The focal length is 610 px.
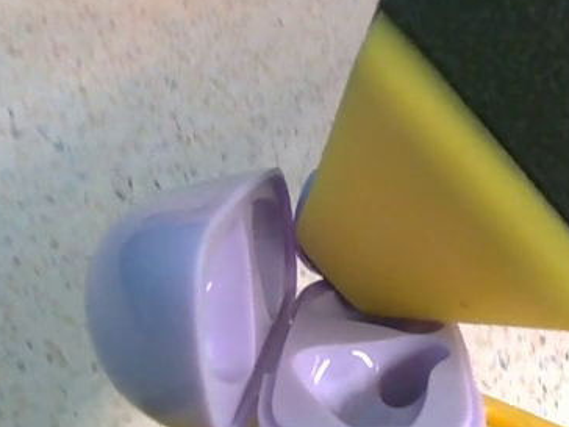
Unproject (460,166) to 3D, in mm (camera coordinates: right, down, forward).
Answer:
(15, -4, 51)

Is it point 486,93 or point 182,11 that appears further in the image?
point 182,11

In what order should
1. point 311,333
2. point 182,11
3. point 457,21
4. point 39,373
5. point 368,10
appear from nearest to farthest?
point 457,21 → point 311,333 → point 39,373 → point 182,11 → point 368,10

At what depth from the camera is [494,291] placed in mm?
58

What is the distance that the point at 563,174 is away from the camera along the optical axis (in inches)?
1.91

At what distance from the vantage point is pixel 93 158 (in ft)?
0.866

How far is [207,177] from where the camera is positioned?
0.888ft

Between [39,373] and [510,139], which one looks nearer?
[510,139]

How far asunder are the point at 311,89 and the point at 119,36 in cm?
10.7

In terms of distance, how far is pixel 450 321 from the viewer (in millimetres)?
68

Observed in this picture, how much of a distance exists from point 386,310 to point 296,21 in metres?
0.359

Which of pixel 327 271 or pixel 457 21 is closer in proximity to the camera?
pixel 457 21

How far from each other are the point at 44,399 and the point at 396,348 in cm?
15.0

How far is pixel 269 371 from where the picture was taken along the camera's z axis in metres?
0.066

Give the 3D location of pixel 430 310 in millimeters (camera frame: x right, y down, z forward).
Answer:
(17, 11, 68)

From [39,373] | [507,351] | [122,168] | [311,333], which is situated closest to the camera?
[311,333]

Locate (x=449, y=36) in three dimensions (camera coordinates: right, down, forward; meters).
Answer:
(0.013, -0.014, 0.048)

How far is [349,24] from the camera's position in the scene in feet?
1.383

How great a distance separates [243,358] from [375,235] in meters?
0.019

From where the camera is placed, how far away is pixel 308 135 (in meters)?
0.312

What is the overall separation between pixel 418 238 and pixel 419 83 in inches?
0.69

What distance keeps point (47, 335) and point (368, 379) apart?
16.1 cm

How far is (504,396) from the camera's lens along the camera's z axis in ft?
0.719
